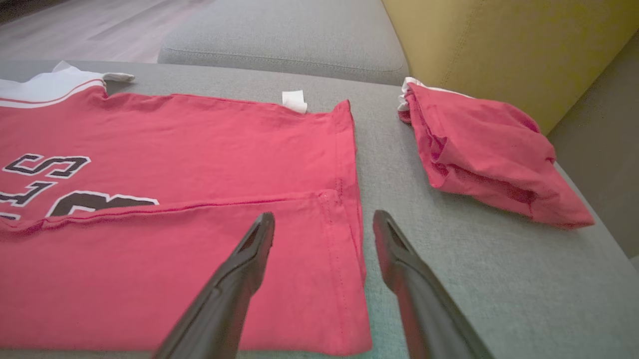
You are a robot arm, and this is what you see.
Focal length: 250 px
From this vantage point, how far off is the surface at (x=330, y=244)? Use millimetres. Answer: 172 mm
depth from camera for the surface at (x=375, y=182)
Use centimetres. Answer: 21.4 cm
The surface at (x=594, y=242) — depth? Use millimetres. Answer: 207 mm
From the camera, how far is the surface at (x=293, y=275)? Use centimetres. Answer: 15.7 cm
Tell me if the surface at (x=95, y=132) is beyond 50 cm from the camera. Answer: Nope
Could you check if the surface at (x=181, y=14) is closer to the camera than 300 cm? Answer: Yep
